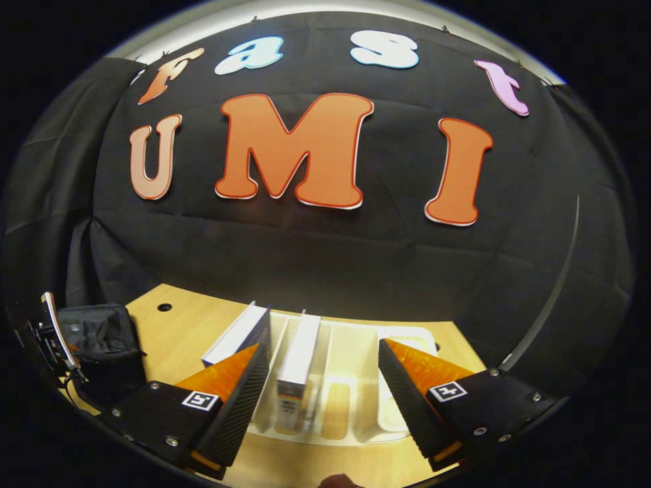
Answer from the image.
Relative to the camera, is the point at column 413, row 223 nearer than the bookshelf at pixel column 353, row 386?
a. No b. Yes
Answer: a
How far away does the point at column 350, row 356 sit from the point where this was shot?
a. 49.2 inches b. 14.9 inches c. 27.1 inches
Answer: b
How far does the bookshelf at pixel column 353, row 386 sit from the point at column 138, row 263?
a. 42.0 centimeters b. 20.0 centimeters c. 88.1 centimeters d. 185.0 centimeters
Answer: c
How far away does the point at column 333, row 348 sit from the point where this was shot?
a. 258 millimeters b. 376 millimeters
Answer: b
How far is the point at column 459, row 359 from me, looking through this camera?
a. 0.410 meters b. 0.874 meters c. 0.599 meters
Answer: a
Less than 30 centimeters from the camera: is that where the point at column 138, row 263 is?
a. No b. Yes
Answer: a
